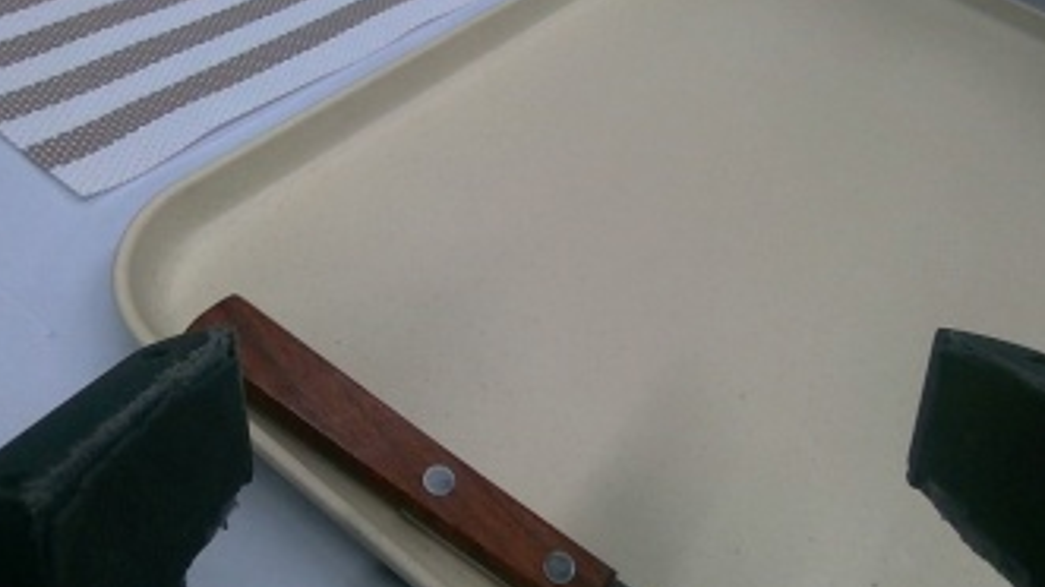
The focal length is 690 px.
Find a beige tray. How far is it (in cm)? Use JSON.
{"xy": [632, 231], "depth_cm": 19.8}
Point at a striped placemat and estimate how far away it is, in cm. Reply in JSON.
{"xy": [112, 39], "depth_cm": 20.9}
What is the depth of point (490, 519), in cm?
12.8
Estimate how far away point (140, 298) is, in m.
0.148
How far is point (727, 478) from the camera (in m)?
0.156
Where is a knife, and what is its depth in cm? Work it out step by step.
Position in the image: (307, 392)
Edges: (450, 542), (492, 483)
Size in pixels = sqrt((492 - 450)^2 + (542 - 483)^2) = 72 px
True size: about 1.3 cm
Depth = focal length * true size / size in pixels = 690 * 1.3 / 72 = 12.5 cm
